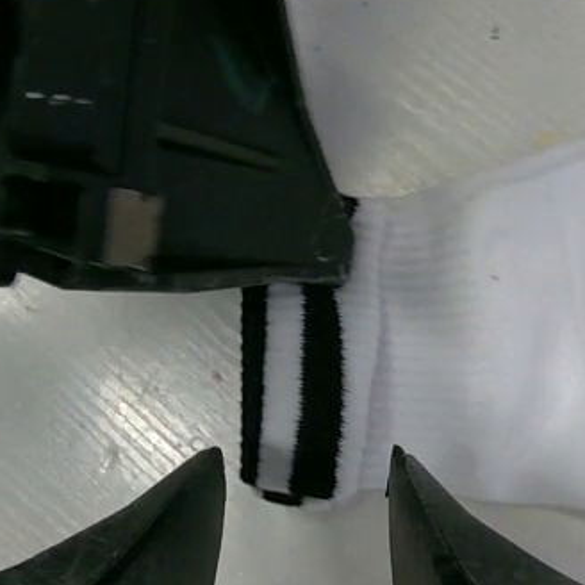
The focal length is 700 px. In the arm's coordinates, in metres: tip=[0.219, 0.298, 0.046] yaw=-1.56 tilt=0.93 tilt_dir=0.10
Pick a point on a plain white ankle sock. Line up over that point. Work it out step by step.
Plain white ankle sock: at (582, 325)
Going straight down, the gripper lands at: (324, 460)
Error right in the image ≈ 0.066 m
Error up in the image ≈ 0.034 m
Image right, in the arm's axes = (cos(yaw), sin(yaw)) = (cos(-1.56), sin(-1.56)) = (0.011, -1.000)
Image up, in the arm's axes = (-sin(yaw), cos(yaw)) = (1.000, 0.011)
Move = error right × image right + error up × image up = 0.066 × (0.011, -1.000) + 0.034 × (1.000, 0.011) = (0.035, -0.066) m
Goal = tip + move = (0.219, 0.298) + (0.035, -0.066) = (0.254, 0.232) m
Distance to move = √(0.035² + (-0.066)²) = 0.075 m
Lined up before moving (within 0.02 m)? 0.075 ≥ 0.02, so no
